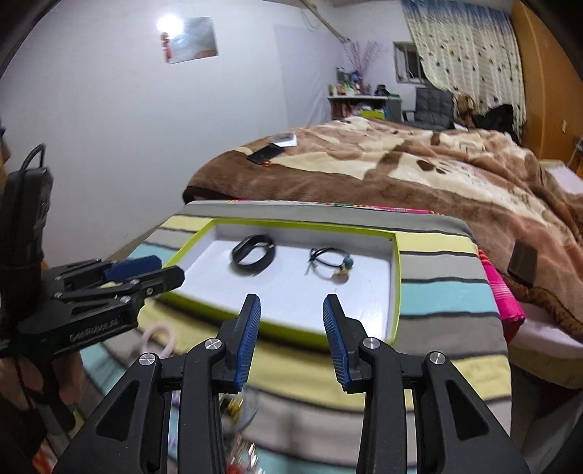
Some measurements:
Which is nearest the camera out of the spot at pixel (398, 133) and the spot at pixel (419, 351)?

The spot at pixel (419, 351).

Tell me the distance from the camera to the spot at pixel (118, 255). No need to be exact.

120 cm.

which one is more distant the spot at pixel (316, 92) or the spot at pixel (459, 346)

The spot at pixel (316, 92).

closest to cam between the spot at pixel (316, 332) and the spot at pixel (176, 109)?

The spot at pixel (316, 332).

